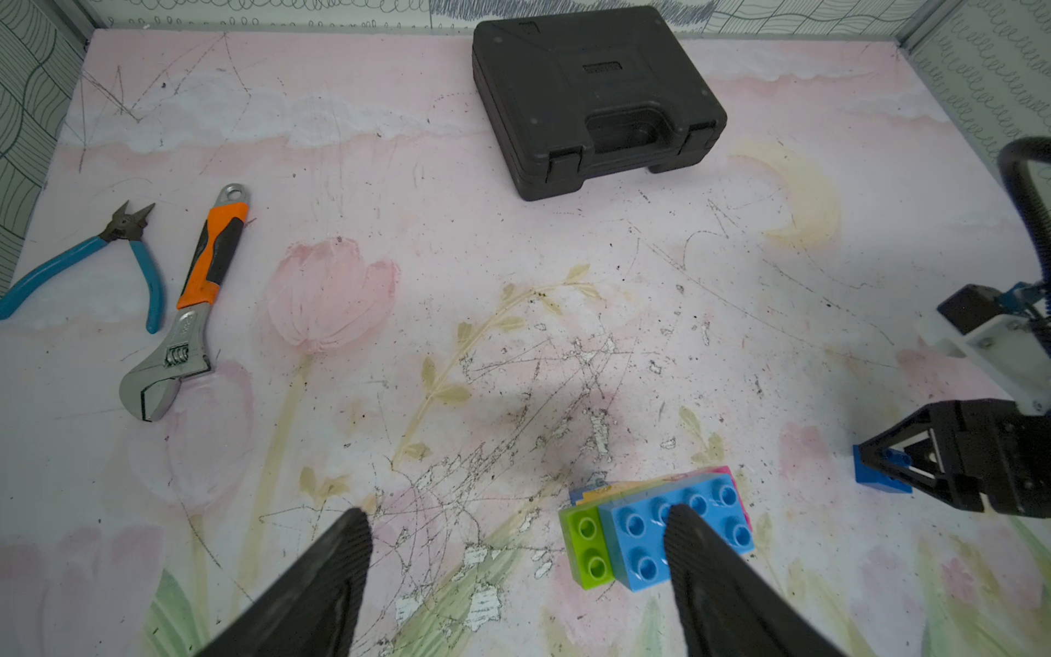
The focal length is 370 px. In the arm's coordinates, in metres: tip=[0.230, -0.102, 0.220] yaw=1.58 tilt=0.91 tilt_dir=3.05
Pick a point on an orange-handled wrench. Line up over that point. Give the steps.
Orange-handled wrench: at (194, 306)
Spot straight below the gripper: (484, 513)
Error right in the image ≈ -0.241 m
Error up in the image ≈ 0.144 m
Image right, in the arm's axes = (cos(yaw), sin(yaw)) = (cos(1.58), sin(1.58)) = (-0.009, 1.000)
Image up, in the arm's axes = (-sin(yaw), cos(yaw)) = (-1.000, -0.009)
Move = error right × image right + error up × image up = -0.241 × (-0.009, 1.000) + 0.144 × (-1.000, -0.009) = (-0.142, -0.242) m
New position = tip + move = (0.230, -0.102) + (-0.142, -0.242) = (0.088, -0.344) m
Distance to move = √((-0.142)² + (-0.242)²) = 0.281 m
Lined up already (within 0.02 m)? 0.281 ≥ 0.02, so no
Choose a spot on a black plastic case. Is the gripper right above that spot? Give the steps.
Black plastic case: at (598, 96)
Spot straight below the gripper: (484, 513)
Error right in the image ≈ 0.099 m
Error up in the image ≈ 0.352 m
Image right, in the arm's axes = (cos(yaw), sin(yaw)) = (cos(1.58), sin(1.58)) = (-0.009, 1.000)
Image up, in the arm's axes = (-sin(yaw), cos(yaw)) = (-1.000, -0.009)
Move = error right × image right + error up × image up = 0.099 × (-0.009, 1.000) + 0.352 × (-1.000, -0.009) = (-0.353, 0.096) m
New position = tip + move = (0.230, -0.102) + (-0.353, 0.096) = (-0.123, -0.006) m
Distance to move = √((-0.353)² + 0.096²) = 0.366 m
Lined up (within 0.02 m)? 0.366 ≥ 0.02, so no
